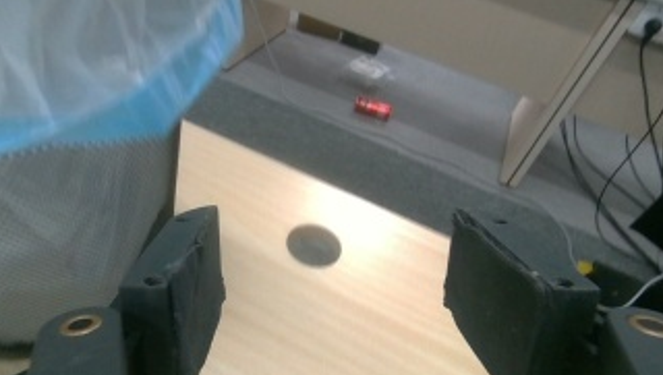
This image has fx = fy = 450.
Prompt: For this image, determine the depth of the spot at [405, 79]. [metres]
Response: 2.070

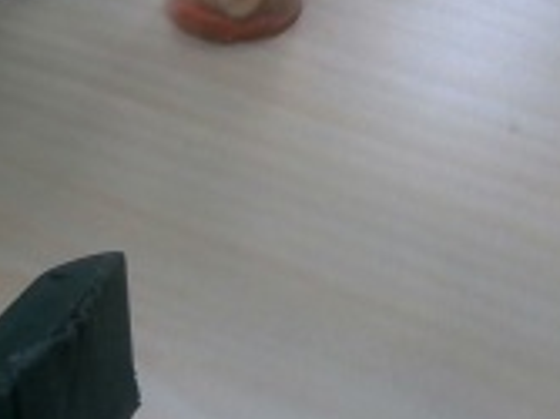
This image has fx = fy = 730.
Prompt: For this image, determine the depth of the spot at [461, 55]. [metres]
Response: 0.253

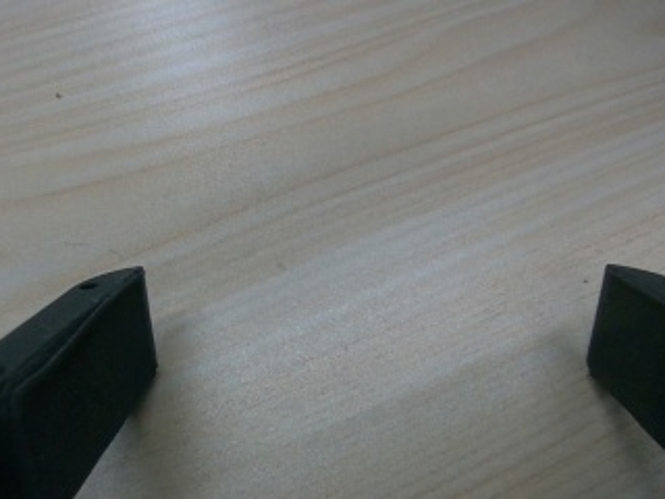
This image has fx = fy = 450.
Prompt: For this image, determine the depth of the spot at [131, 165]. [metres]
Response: 0.153

